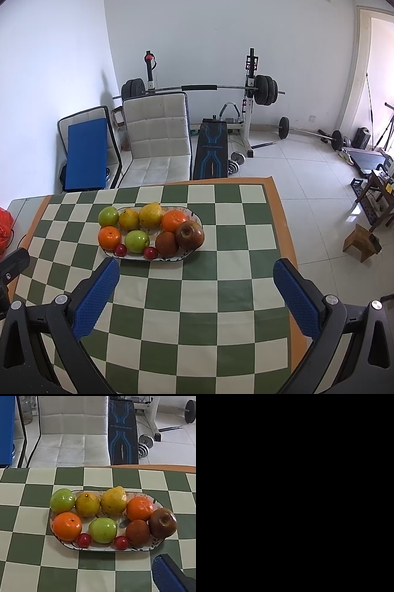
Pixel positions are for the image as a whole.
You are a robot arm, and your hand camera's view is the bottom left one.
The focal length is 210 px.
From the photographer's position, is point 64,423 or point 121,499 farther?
point 64,423

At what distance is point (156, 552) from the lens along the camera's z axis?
1.443ft

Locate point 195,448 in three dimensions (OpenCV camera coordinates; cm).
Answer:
(100.9, -45.8, 188.7)

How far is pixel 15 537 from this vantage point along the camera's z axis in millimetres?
434

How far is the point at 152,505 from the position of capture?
49.3 centimetres

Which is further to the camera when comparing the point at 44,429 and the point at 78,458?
the point at 44,429

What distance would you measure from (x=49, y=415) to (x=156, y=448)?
1098mm

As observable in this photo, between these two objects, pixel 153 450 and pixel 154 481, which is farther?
pixel 153 450

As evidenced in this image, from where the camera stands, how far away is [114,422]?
169.4cm

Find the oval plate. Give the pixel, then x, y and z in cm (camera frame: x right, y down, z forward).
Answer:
[101,548], at (0.8, 11.3, 41.4)

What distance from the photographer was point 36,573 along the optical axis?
389 millimetres

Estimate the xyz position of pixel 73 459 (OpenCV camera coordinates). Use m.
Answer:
(-0.123, -0.174, 1.028)

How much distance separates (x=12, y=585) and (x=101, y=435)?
97.8 cm

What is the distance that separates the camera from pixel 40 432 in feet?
3.768

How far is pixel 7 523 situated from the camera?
1.490 feet

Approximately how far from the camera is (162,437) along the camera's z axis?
1933mm

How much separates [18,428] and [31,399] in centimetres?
104.2

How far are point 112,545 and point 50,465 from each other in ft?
2.196
